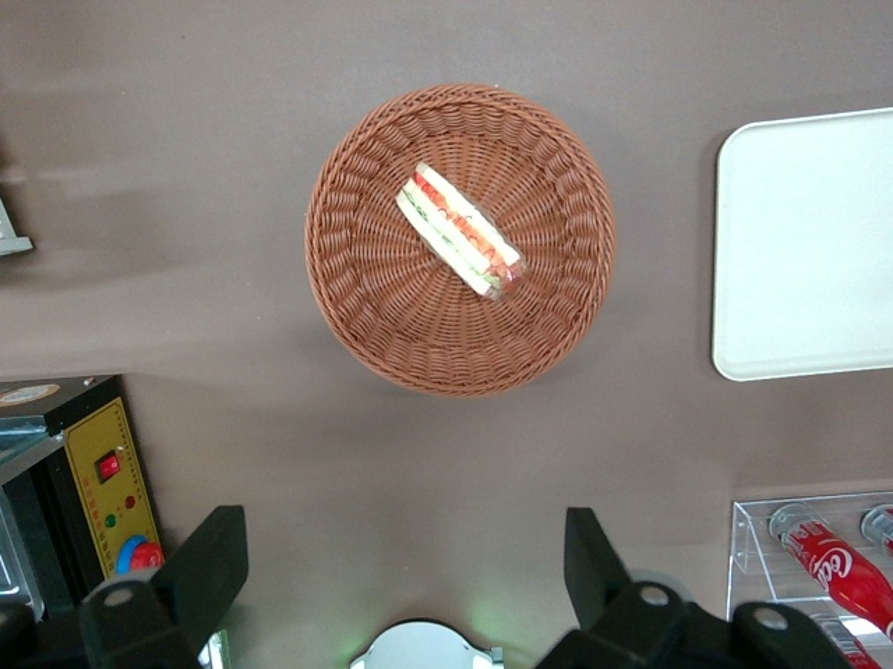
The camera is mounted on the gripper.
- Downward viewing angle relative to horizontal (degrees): 75
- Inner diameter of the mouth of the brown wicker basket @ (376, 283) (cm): 27
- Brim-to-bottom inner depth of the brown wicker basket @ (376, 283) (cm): 5
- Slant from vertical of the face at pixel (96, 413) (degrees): 2
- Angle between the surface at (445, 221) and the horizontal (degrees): 40
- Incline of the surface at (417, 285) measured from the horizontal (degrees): 1
